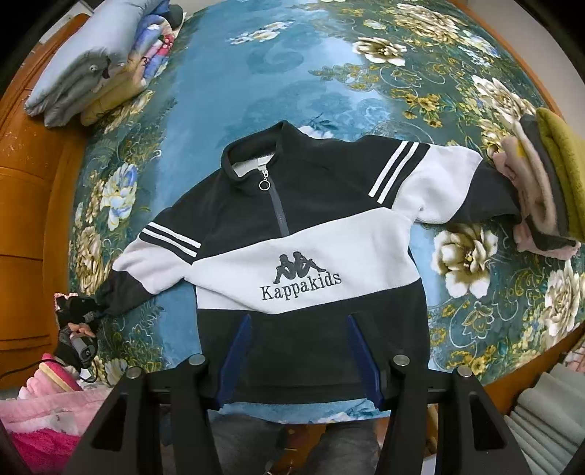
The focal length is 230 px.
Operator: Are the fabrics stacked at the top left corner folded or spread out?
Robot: Folded
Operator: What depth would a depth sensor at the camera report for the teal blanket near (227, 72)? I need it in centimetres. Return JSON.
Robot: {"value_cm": 47.3}
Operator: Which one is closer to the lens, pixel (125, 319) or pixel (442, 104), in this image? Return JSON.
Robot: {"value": "pixel (442, 104)"}
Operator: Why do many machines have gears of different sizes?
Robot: Meshing gears of different sizes lets a machine trade speed for turning force, or the other way round.
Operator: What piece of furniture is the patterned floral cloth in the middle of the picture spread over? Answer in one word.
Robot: Bed
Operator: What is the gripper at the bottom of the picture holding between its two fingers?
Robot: Nothing
